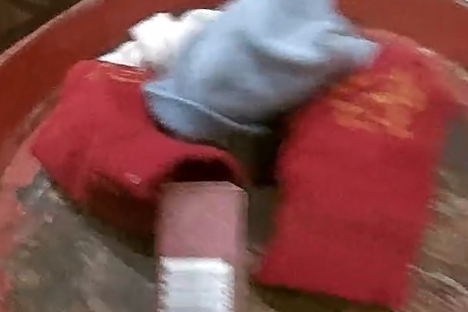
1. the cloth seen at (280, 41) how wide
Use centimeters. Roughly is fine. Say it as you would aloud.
Four centimetres.
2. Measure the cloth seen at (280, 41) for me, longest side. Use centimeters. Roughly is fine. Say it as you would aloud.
Eight centimetres.
